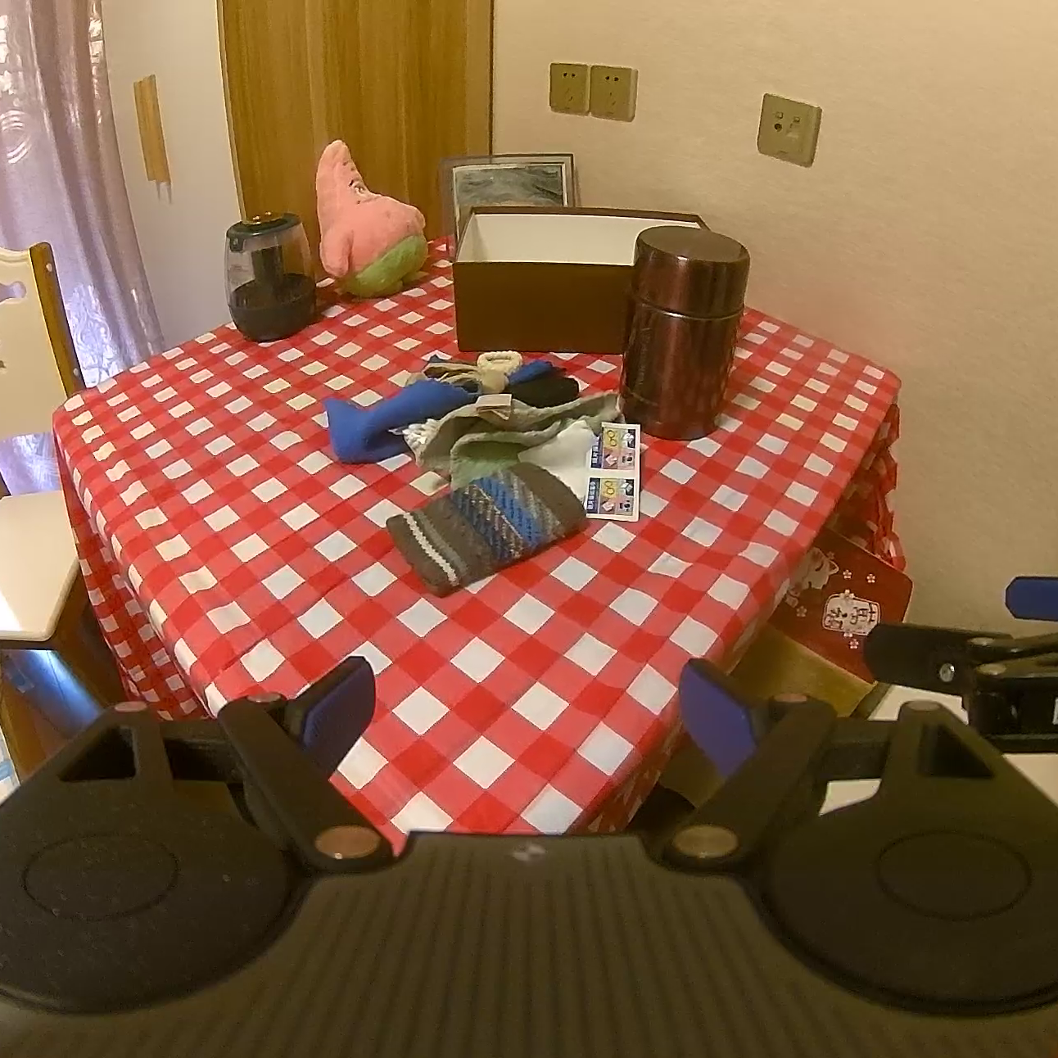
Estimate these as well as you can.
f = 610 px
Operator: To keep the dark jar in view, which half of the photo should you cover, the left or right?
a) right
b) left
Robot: a) right
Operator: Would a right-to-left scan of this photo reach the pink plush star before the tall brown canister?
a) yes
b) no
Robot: b) no
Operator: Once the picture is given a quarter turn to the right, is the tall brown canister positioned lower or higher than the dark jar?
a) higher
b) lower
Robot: b) lower
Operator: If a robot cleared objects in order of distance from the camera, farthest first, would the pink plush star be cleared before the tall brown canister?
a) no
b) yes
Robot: b) yes
